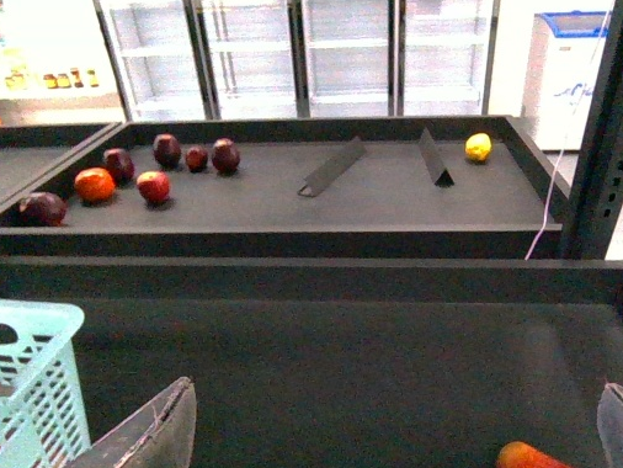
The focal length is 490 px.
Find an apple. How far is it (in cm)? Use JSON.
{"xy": [154, 181], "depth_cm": 114.6}
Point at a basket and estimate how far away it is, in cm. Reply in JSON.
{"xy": [20, 437], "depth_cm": 42.0}
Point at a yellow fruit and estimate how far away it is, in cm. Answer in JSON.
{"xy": [480, 144], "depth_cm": 132.4}
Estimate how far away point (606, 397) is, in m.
0.10
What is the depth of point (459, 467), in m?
0.55
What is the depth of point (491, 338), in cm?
74.3
